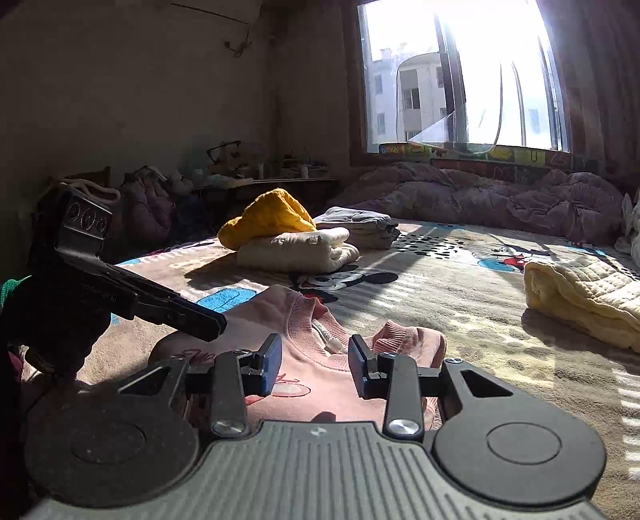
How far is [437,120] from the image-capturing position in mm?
1559

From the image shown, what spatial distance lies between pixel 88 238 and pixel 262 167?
6.520ft

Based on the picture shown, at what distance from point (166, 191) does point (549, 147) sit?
6.824 ft

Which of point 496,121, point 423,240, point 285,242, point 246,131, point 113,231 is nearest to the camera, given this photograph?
point 285,242

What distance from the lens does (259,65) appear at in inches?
79.79

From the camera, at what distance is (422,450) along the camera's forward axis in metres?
0.048

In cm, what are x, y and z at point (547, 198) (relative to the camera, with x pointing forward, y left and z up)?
(103.9, -107.5, 33.4)

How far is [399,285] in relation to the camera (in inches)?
18.21

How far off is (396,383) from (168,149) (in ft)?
6.569

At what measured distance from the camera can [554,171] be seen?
108.1 centimetres

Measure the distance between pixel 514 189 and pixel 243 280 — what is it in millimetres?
1369

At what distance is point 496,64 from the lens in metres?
1.156

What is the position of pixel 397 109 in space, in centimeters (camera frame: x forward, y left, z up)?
(168.9, -53.7, 105.1)

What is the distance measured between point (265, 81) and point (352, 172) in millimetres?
1129

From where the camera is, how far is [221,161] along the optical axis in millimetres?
1861

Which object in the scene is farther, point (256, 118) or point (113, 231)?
point (256, 118)

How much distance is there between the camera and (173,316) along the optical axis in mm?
222

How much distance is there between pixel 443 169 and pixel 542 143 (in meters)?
0.651

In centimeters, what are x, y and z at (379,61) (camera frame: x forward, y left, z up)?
(166.1, -44.9, 145.0)

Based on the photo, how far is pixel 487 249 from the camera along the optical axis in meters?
0.685

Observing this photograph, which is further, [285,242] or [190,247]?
[190,247]

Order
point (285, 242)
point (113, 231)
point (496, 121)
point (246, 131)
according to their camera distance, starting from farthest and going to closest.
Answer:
point (246, 131) → point (496, 121) → point (113, 231) → point (285, 242)

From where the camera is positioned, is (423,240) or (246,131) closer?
(423,240)
